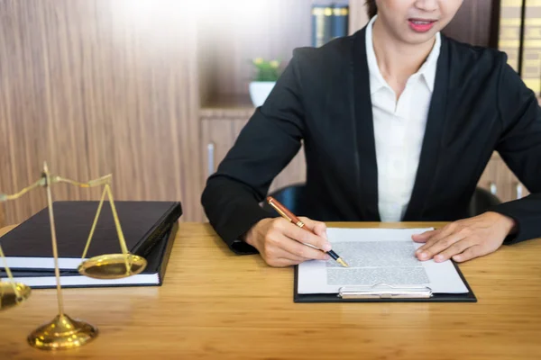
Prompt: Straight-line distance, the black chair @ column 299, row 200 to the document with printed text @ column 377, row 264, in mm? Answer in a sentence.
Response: The estimated distance from the document with printed text @ column 377, row 264 to the black chair @ column 299, row 200 is 518mm.

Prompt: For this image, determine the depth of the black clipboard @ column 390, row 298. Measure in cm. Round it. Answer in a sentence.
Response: Relative to the camera, the black clipboard @ column 390, row 298 sits at a depth of 119cm.

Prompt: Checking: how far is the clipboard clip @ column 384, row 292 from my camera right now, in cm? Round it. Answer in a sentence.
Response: Measured from the camera, the clipboard clip @ column 384, row 292 is 119cm away.

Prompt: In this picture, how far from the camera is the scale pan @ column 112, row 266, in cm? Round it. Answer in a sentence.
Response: Along the camera's viewing axis, the scale pan @ column 112, row 266 is 115cm out.

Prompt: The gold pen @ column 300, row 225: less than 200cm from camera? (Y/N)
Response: Y.

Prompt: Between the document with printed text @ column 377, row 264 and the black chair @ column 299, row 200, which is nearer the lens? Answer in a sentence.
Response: Out of the black chair @ column 299, row 200 and the document with printed text @ column 377, row 264, closest to the camera is the document with printed text.

